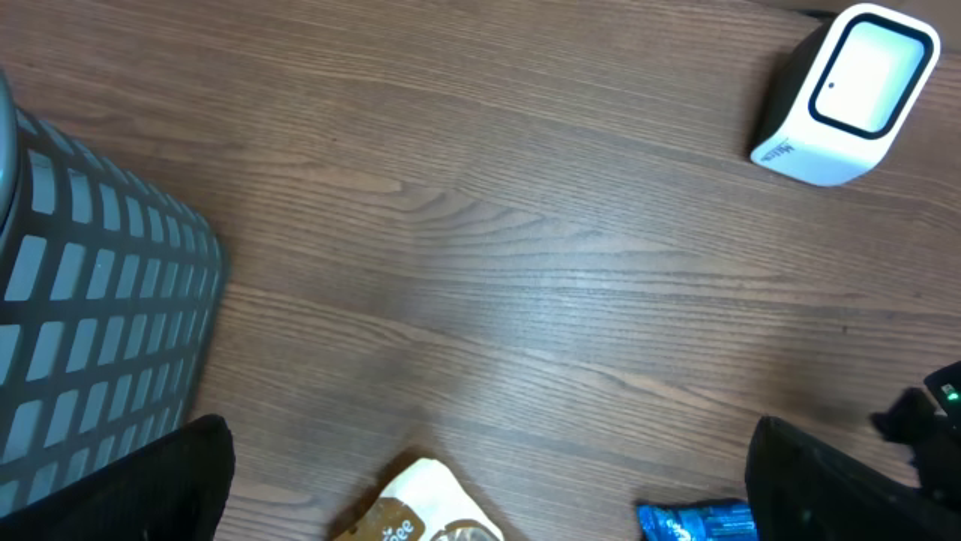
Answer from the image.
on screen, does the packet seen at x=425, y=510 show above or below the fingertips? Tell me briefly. In the picture, the packet seen at x=425, y=510 is below the fingertips.
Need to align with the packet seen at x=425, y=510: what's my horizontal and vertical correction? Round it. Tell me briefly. Shift 5 centimeters left and 28 centimeters down.
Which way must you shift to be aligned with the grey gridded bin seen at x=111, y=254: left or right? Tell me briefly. From what I can see, left.
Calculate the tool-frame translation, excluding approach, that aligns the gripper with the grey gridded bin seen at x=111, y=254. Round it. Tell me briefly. Move the gripper 19 centimeters left and 3 centimeters down.
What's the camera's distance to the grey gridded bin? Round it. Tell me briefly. I'd say 24 centimeters.
